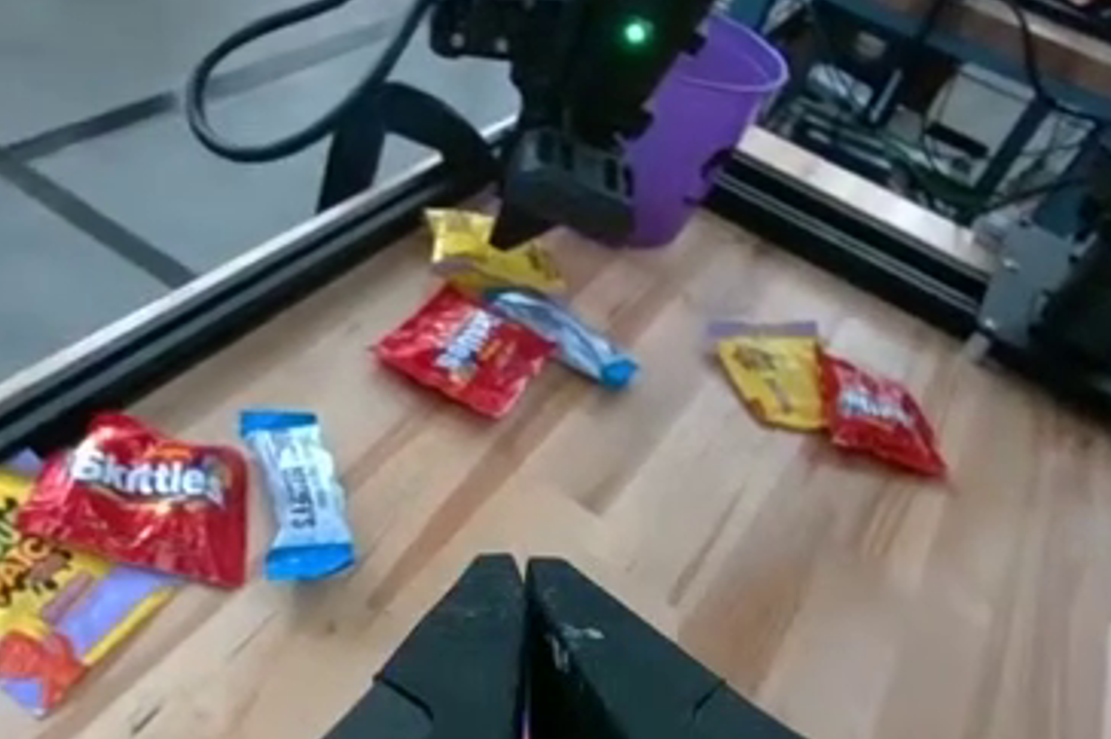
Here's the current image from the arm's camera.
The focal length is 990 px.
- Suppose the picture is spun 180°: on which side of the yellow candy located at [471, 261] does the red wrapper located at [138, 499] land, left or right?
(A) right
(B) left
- A
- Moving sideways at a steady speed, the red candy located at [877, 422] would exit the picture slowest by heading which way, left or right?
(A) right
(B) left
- B
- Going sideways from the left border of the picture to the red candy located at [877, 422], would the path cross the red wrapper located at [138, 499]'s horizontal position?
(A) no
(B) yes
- B
